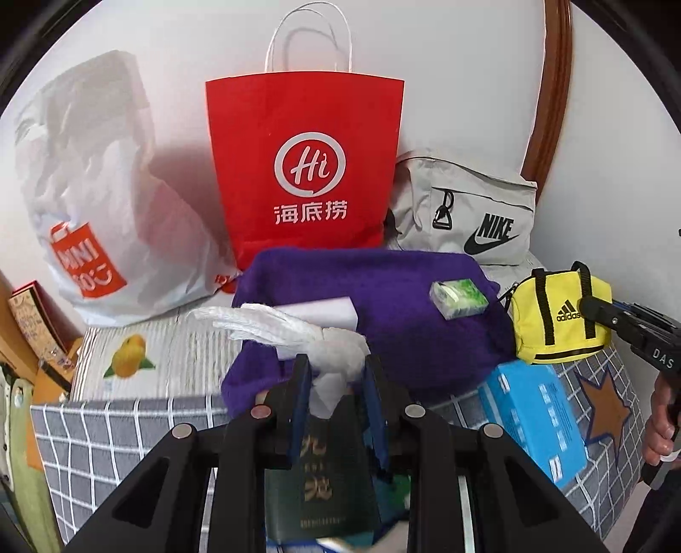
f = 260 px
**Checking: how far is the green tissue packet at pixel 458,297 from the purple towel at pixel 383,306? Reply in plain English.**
The green tissue packet at pixel 458,297 and the purple towel at pixel 383,306 sit about 103 mm from each other.

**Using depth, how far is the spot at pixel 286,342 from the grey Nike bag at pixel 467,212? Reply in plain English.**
A straight line from the spot at pixel 286,342 to the grey Nike bag at pixel 467,212 would be 365 mm long.

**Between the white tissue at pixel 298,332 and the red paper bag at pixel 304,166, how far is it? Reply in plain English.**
The distance from the red paper bag at pixel 304,166 to the white tissue at pixel 298,332 is 225 mm.

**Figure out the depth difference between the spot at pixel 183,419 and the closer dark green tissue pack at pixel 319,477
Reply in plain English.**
The difference in camera distance, the spot at pixel 183,419 minus the dark green tissue pack at pixel 319,477, is 54 mm.

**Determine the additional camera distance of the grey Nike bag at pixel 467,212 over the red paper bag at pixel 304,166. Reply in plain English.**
The difference in camera distance, the grey Nike bag at pixel 467,212 minus the red paper bag at pixel 304,166, is 85 mm.

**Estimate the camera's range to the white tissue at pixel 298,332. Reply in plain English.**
In this image, the depth of the white tissue at pixel 298,332 is roughly 137 mm.

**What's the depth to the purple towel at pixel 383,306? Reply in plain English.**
Along the camera's viewing axis, the purple towel at pixel 383,306 is 339 mm out.

